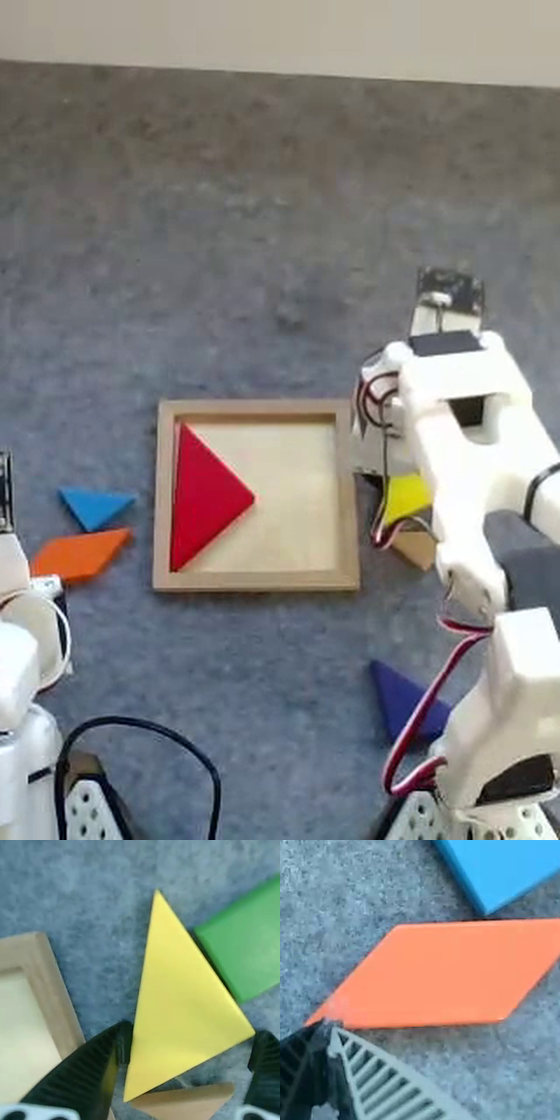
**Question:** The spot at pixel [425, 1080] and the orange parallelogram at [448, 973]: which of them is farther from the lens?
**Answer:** The orange parallelogram at [448, 973]

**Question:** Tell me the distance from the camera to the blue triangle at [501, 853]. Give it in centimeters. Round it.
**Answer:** 13 cm

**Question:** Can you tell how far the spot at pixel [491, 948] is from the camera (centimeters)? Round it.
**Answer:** 13 cm

